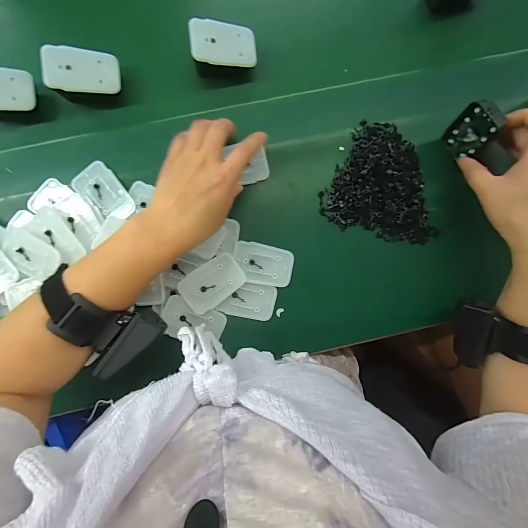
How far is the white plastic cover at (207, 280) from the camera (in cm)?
34.4
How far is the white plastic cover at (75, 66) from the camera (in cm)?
31.6
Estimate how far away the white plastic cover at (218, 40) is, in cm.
31.9
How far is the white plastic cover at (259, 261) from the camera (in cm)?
35.3
